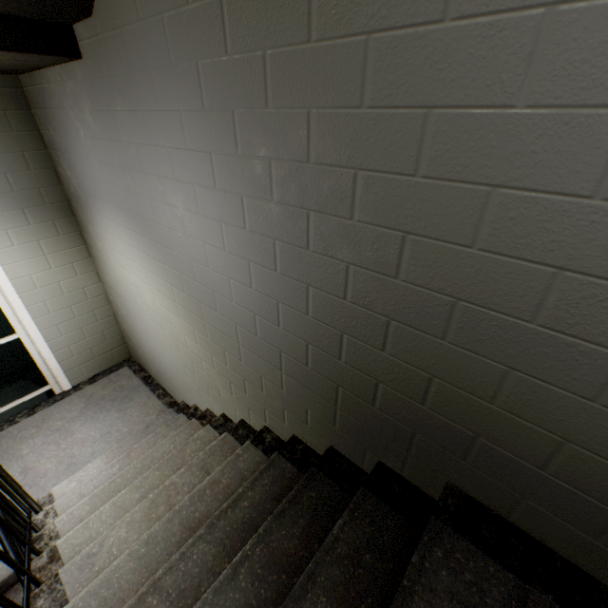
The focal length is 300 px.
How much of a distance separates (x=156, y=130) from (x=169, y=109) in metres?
0.21

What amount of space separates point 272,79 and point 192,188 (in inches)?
31.2

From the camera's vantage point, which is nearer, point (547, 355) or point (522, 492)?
point (547, 355)

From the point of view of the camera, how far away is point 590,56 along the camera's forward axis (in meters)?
0.58

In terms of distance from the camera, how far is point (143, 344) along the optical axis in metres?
3.76

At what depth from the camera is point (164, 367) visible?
3.56 metres

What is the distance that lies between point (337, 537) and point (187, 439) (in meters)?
1.97

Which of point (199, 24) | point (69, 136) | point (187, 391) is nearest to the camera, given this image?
point (199, 24)

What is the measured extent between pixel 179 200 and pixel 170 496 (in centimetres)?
194

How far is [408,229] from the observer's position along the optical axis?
958mm

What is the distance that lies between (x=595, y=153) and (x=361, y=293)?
0.72 m

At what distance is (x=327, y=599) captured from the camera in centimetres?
111

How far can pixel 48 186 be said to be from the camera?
3.15 meters

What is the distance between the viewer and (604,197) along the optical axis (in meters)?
0.65

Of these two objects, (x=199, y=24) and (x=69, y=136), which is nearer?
(x=199, y=24)

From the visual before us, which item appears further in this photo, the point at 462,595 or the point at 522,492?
the point at 522,492

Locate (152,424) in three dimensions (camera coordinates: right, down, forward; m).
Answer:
(-1.67, 1.32, 3.34)

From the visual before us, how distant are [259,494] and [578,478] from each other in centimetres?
147

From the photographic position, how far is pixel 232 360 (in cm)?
224

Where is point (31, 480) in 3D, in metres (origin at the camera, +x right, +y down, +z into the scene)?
(-2.69, 1.74, 3.01)

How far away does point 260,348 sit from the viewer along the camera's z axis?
1884mm

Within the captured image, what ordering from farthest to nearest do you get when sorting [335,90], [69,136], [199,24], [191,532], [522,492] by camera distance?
[69,136], [191,532], [199,24], [522,492], [335,90]

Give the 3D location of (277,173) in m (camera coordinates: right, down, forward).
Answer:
(-0.10, -0.52, 1.21)
